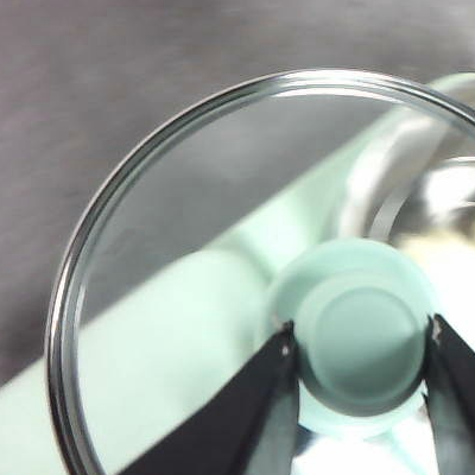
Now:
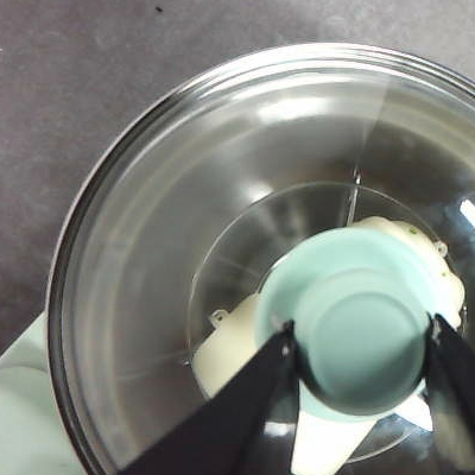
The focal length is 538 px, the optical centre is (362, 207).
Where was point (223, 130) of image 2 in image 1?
out of view
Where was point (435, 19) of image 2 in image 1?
out of view
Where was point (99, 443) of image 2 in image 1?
moved
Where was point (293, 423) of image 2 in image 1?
moved
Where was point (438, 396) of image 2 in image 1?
on the gripper
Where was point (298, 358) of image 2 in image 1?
on the gripper
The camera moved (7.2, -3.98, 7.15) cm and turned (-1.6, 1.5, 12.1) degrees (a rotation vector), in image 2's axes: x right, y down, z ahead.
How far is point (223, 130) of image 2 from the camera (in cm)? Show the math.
Match in image 1: out of view, so can't triangulate
Depth ≈ 15.9 cm
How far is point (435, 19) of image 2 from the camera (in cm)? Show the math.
Match in image 1: out of view, so can't triangulate
Depth ≈ 32.6 cm
